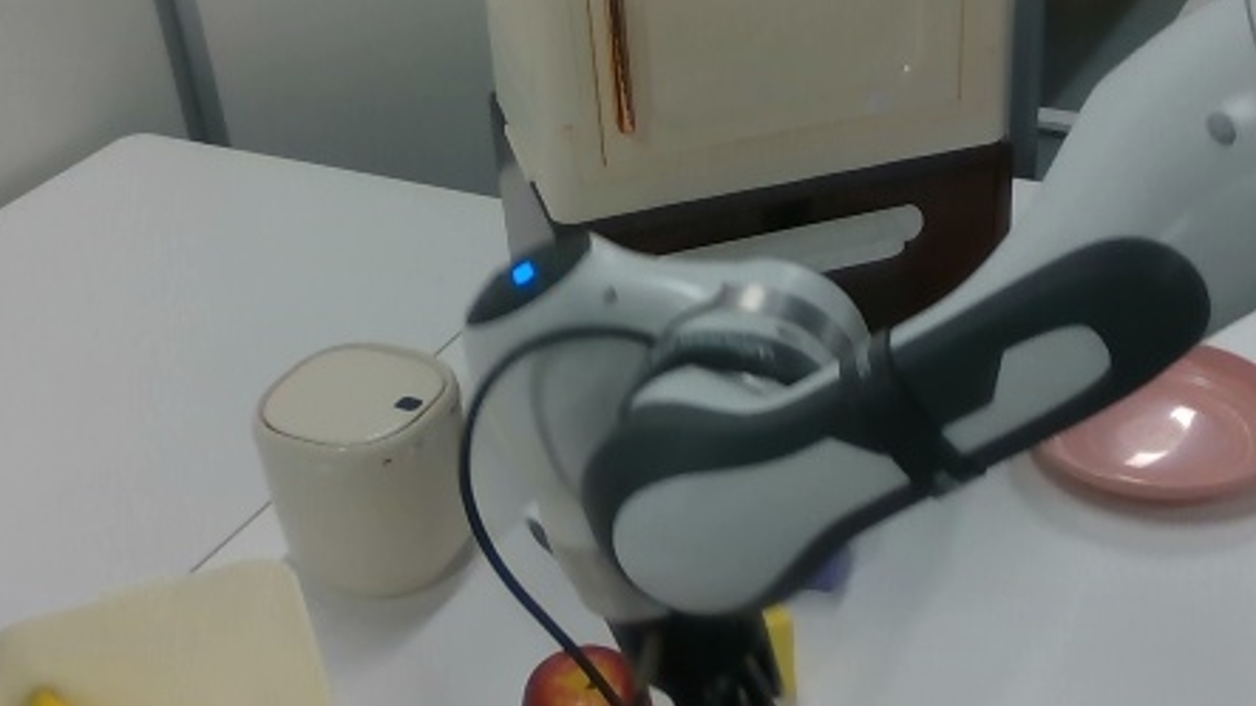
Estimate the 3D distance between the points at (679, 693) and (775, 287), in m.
0.23
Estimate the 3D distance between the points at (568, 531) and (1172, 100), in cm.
34.3
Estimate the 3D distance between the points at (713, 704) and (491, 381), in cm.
21.2
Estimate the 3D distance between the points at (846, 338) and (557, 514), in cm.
16.3
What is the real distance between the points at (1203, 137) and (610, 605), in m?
0.36
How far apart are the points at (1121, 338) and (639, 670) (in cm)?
34.5
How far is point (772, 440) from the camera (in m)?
0.65
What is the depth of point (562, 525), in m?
0.81
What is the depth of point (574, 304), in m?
0.75
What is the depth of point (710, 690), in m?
0.85
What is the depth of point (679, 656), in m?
0.84
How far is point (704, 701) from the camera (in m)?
0.85
